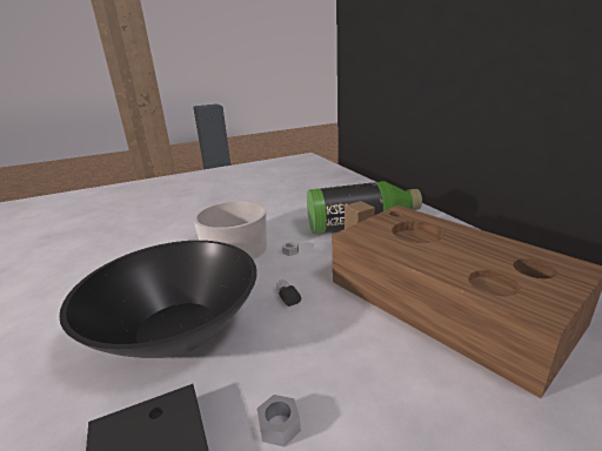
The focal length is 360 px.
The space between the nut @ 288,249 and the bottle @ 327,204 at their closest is 3.4 cm.
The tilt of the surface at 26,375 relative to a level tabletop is 0 degrees.
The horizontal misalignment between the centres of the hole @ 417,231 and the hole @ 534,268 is 10.6 cm.
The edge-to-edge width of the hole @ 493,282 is 3.6 cm.
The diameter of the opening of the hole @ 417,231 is 5.1 cm.
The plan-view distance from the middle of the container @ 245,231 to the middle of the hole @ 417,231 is 22.5 cm.
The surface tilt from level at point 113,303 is 48 degrees.
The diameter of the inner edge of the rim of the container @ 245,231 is 8.2 cm.
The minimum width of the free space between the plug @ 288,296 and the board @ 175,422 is 11.9 cm.
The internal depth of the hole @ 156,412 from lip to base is 0.5 cm.
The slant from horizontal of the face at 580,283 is 0 degrees.
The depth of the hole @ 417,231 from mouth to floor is 1.1 cm.
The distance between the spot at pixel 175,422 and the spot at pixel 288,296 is 15.1 cm.
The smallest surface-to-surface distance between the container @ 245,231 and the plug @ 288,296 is 7.3 cm.
